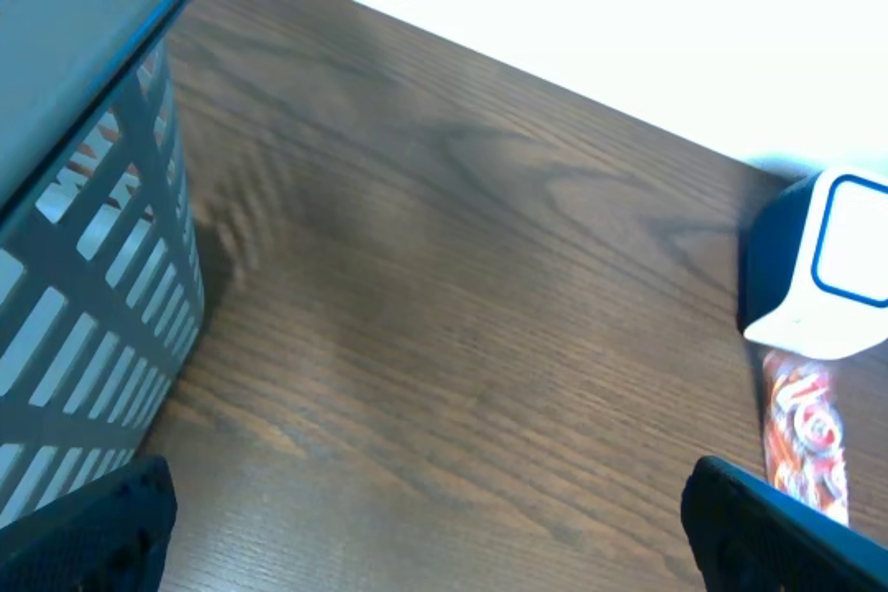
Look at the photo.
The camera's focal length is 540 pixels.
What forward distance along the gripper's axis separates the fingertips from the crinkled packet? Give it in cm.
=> Around 25.2 cm forward.
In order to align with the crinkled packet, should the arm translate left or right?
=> Right, that's it.
